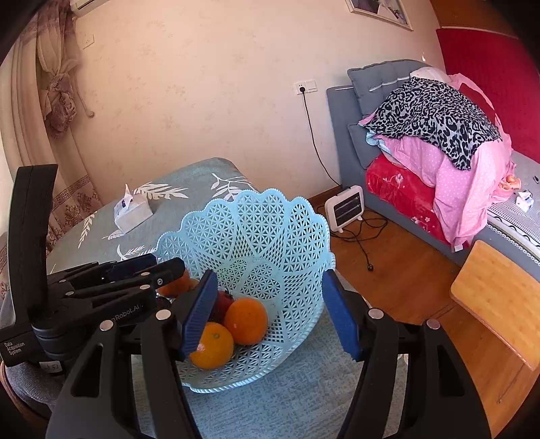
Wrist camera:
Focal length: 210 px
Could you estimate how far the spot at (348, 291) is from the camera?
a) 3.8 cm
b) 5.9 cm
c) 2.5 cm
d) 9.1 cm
d
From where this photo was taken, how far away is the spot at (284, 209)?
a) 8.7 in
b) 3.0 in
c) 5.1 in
a
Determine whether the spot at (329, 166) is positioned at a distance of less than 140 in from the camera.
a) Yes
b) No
a
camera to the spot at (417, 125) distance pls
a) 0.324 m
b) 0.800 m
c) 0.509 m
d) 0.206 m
b
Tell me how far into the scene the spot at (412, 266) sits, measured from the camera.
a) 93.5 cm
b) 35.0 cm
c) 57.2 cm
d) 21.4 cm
a
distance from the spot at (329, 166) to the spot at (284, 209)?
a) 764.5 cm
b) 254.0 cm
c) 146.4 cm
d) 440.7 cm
c
